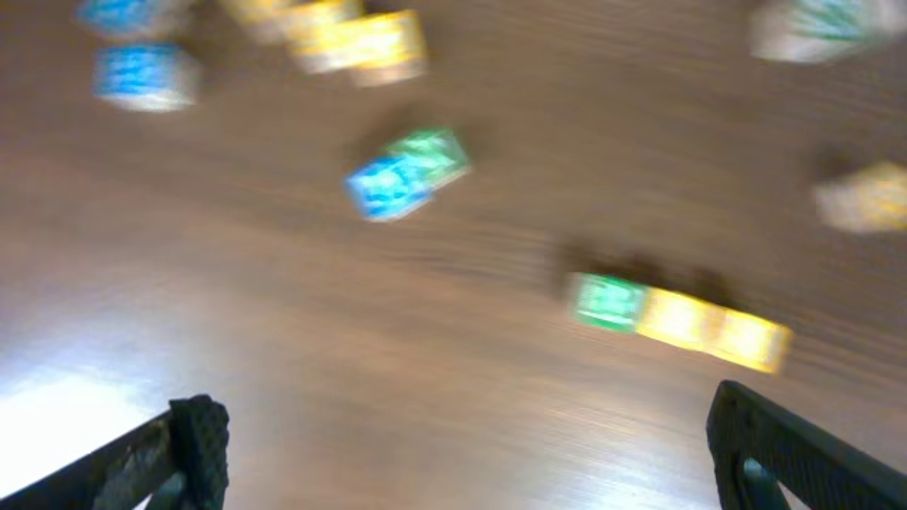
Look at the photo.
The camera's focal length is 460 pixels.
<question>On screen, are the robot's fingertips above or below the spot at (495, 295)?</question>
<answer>below</answer>
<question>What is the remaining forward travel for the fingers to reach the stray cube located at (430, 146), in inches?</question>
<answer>8.5</answer>
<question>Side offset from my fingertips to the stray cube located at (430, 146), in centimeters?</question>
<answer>left: 1.5</answer>
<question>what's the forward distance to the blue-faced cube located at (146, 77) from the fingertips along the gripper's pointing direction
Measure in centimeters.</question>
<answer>23.6</answer>
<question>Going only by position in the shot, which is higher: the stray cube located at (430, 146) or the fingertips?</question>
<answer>the stray cube located at (430, 146)</answer>
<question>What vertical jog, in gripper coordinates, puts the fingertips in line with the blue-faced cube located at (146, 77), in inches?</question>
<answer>up: 1.8</answer>
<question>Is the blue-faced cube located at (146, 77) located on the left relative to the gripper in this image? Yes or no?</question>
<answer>yes</answer>
